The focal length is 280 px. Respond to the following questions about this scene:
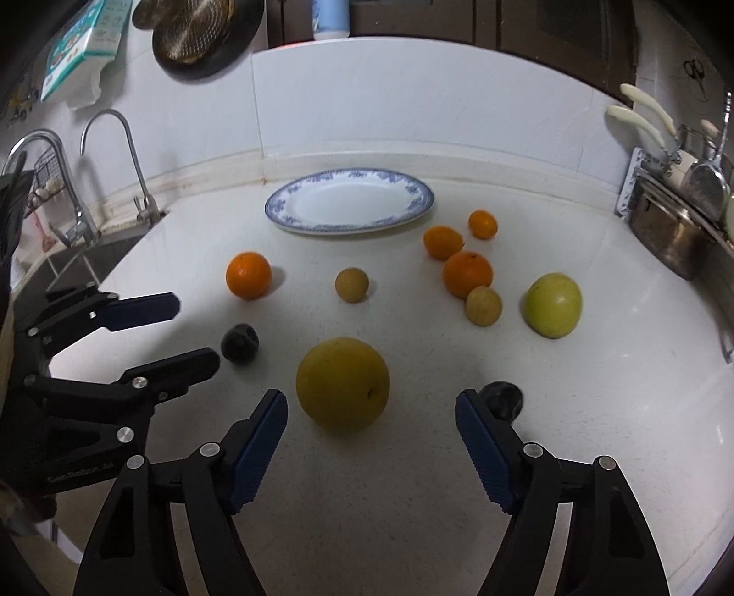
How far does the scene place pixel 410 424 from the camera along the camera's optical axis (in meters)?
0.15

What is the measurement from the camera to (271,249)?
279 mm

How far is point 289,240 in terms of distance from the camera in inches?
11.39

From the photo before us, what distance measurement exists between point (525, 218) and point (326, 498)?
39.5cm

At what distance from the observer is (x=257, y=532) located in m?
0.10

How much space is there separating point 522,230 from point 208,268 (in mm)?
373

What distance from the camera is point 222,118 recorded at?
1.165 ft

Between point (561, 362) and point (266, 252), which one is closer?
point (561, 362)

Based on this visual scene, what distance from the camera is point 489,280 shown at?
0.21 metres

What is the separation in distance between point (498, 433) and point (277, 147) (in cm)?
50.7

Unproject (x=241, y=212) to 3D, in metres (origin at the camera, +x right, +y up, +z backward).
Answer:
(-0.184, 0.147, -0.354)

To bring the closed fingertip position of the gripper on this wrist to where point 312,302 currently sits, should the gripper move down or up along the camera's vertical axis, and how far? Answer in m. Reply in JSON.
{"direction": "up", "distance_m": 0.047}

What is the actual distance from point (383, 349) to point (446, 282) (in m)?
0.08

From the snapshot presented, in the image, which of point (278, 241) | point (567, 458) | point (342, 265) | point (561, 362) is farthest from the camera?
point (278, 241)

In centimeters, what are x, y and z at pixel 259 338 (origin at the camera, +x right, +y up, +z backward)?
(-8.2, -1.7, -19.6)

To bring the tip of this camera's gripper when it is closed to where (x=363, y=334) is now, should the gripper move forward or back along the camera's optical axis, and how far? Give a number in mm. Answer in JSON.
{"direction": "forward", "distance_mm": 69}

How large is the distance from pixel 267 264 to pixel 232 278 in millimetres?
32

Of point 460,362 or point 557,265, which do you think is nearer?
point 460,362

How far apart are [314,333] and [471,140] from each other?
412 mm

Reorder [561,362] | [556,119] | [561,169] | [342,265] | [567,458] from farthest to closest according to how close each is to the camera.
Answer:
[561,169]
[556,119]
[342,265]
[561,362]
[567,458]

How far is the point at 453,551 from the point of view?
0.324ft

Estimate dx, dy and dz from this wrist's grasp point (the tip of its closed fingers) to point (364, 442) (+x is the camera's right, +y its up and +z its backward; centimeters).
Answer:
(-0.5, -3.3, -1.5)

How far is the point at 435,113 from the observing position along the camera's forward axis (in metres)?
0.36

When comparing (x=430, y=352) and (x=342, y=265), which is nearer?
(x=430, y=352)

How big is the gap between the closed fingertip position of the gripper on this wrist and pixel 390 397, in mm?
38

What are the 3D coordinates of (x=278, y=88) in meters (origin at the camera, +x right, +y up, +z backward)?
(-0.149, 0.366, -0.327)

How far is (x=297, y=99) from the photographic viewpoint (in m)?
0.34
